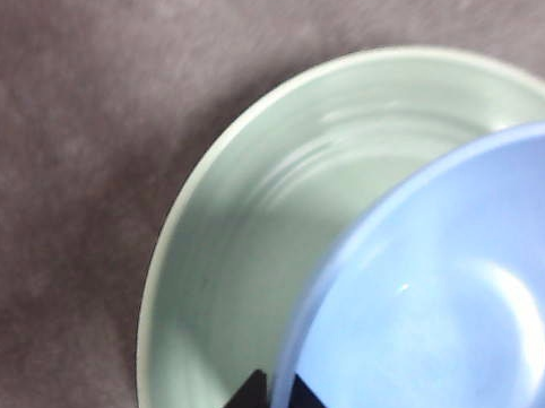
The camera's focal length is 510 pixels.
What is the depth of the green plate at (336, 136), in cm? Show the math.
Actual size: about 14.6 cm
Edges: (138, 345), (483, 56)
Apparent size = sqrt((483 - 138)^2 + (345 - 56)^2) = 450 px
Distance from the camera = focal length * actual size / apparent size = 510 * 14.6 / 450 = 16.5 cm
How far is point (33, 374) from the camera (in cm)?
15.5
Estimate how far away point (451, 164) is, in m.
0.11
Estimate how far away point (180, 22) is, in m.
0.18
